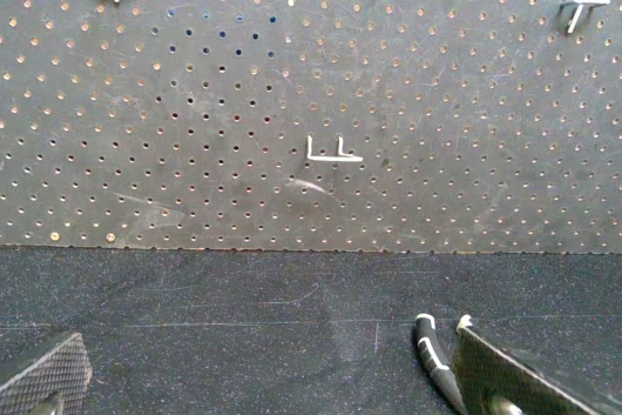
How big is the sideways gap from the hand to the pegboard at (107, 121), and which way, in inches? Tell me briefly.
Roughly 5.7 inches left.
Distance the end effector must still advance to draw level with the pegboard at (107, 121), in inches? Tell me briefly.
Roughly 9.4 inches.
